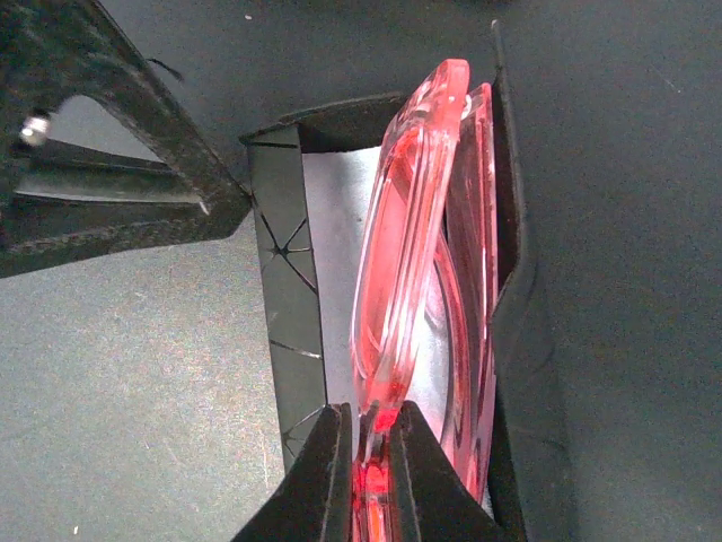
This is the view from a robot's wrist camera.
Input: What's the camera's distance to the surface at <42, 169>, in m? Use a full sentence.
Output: From the lens, the surface at <42, 169> is about 0.114 m away.
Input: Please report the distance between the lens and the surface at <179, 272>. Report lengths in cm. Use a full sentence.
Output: Seen from the camera, the surface at <179, 272> lies at a depth of 16.1 cm.
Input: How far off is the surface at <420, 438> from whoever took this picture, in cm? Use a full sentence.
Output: In camera coordinates, the surface at <420, 438> has a depth of 7.5 cm.
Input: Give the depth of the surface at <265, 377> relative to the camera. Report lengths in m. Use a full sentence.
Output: In camera coordinates, the surface at <265, 377> has a depth of 0.154 m.
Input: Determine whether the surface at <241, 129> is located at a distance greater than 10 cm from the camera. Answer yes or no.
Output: yes
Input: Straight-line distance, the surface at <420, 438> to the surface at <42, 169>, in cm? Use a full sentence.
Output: The surface at <420, 438> and the surface at <42, 169> sit about 11.5 cm from each other.
